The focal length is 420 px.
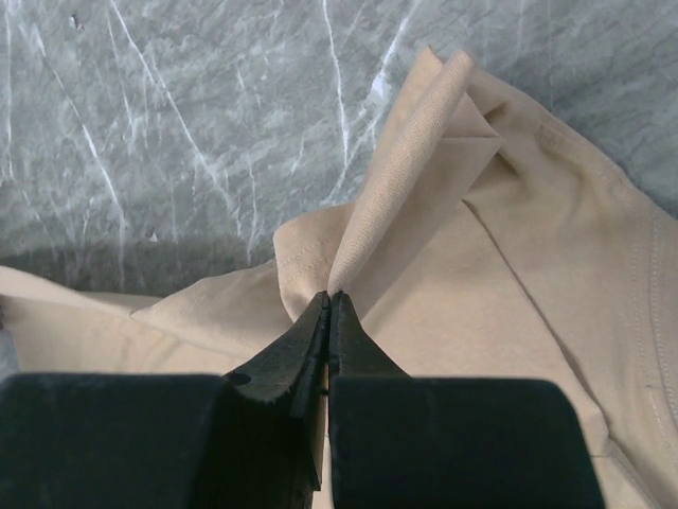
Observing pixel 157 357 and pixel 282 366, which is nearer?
pixel 282 366

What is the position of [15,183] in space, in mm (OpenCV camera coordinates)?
(-357, -73, 442)

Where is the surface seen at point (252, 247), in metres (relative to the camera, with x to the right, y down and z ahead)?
(-0.071, -0.004, 0.312)

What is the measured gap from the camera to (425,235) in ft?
0.60

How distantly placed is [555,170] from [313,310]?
0.16 m

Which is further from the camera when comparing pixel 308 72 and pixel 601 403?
pixel 308 72

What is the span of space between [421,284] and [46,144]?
1.299 feet

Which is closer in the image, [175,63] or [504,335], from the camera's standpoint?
[504,335]

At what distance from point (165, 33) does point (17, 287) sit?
0.30 metres

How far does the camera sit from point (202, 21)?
11.75 inches

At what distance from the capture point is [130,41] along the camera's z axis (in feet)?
1.09

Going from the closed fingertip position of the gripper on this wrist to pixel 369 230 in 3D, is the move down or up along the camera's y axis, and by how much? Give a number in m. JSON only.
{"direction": "up", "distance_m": 0.027}

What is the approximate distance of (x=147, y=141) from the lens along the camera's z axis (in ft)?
1.13

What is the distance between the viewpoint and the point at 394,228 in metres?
0.17

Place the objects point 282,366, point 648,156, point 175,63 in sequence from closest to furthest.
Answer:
point 282,366, point 648,156, point 175,63

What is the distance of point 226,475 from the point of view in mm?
37

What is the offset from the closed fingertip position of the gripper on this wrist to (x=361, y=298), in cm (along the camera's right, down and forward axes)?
(1.1, 0.0, 1.5)

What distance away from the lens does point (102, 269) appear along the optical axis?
1.312 ft

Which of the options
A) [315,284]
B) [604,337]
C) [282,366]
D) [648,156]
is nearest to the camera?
[282,366]

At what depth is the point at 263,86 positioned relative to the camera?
0.934ft

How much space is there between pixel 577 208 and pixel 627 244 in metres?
0.03

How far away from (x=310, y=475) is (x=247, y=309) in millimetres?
213

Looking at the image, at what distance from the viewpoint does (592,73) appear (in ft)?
0.66

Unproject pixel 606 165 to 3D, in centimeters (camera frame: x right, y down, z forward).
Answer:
(12.7, -4.2, 20.3)

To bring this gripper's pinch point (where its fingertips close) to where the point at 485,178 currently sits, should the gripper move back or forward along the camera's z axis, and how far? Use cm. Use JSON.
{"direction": "forward", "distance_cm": 7.7}

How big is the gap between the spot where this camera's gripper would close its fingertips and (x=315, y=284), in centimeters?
2.0

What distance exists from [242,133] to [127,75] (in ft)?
0.42
